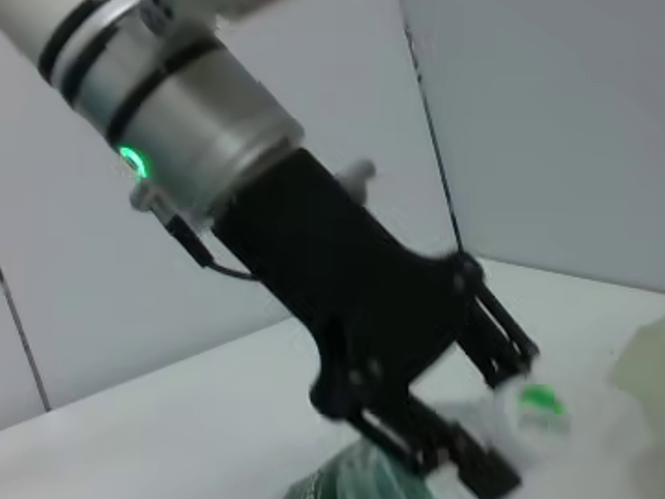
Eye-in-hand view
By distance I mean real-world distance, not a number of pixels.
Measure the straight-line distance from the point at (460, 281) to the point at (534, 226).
~55.1 cm
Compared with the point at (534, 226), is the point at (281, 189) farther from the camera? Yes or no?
no
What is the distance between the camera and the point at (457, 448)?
~40.9 cm
